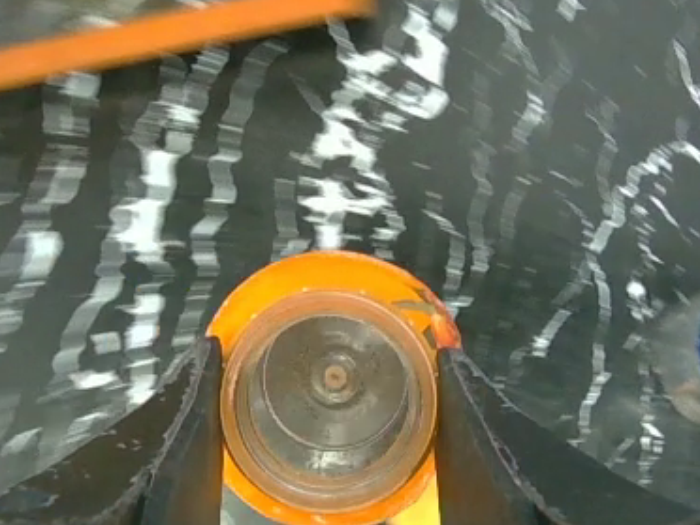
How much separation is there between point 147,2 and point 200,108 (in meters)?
0.076

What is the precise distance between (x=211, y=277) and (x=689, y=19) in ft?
0.973

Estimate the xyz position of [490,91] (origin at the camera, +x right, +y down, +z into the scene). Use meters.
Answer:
(0.077, -0.094, 0.404)

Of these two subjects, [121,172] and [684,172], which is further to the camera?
[121,172]

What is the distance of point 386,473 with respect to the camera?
0.148 meters

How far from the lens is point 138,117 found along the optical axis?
418 mm

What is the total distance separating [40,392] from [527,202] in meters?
0.277

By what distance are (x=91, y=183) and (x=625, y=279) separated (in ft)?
0.960

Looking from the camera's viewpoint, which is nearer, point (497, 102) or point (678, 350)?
point (678, 350)

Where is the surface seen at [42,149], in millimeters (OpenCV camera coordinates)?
(-175, -64, 419)

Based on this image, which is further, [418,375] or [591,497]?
[418,375]

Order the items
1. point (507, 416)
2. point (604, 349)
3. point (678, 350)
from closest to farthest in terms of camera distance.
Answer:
1. point (507, 416)
2. point (678, 350)
3. point (604, 349)

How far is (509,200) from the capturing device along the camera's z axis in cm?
39.0

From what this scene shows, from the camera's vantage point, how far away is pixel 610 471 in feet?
0.276

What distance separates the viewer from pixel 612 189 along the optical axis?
38.7cm

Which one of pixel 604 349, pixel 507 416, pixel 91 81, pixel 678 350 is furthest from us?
pixel 91 81

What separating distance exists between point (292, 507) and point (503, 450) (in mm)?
58

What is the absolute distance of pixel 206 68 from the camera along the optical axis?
422 millimetres

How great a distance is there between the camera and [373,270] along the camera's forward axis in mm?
161

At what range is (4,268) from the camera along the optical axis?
0.405 m

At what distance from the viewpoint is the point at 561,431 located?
0.102 metres

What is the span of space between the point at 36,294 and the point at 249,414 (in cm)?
29.2

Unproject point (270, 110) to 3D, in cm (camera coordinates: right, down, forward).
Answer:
(-4.5, -8.5, 41.3)
